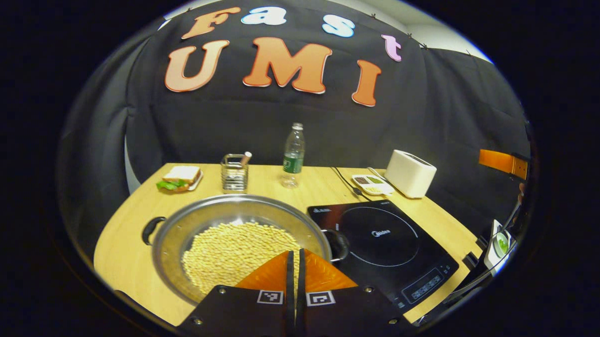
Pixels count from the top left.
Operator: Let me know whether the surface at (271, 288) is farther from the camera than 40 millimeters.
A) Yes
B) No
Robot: A
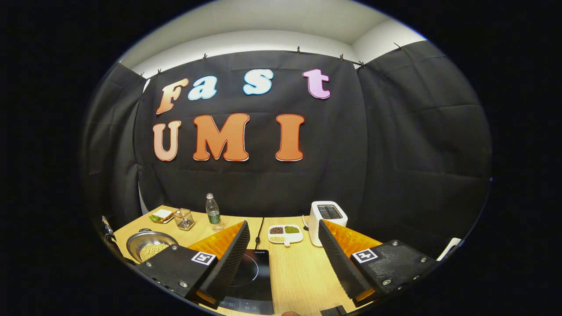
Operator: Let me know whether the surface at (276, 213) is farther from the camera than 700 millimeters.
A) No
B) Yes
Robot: B
